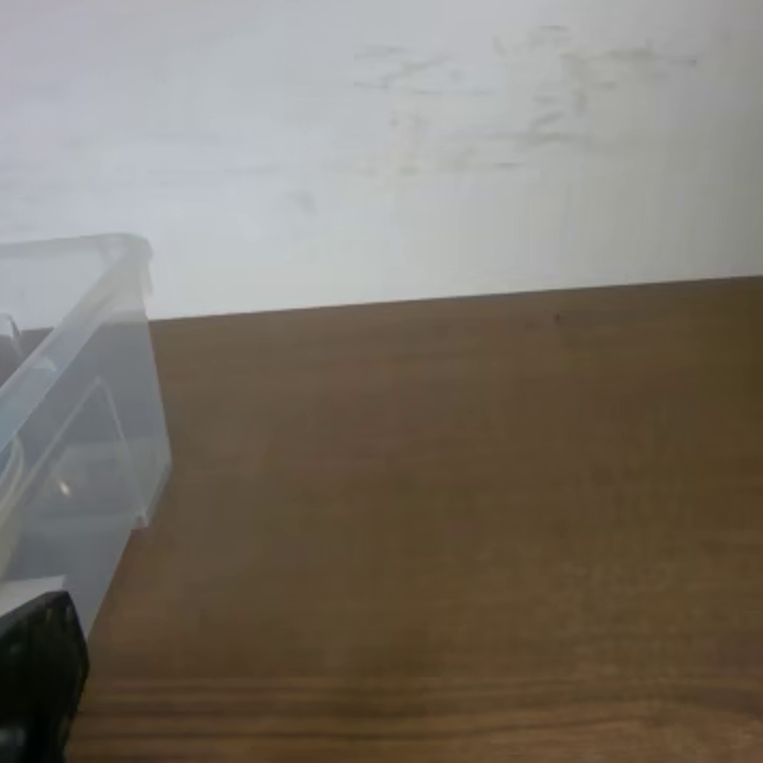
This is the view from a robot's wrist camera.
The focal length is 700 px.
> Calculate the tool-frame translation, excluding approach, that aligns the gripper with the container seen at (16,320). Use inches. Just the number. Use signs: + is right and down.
-9.1, 2.6
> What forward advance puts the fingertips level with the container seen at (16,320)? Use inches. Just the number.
11.9
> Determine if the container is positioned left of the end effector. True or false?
True
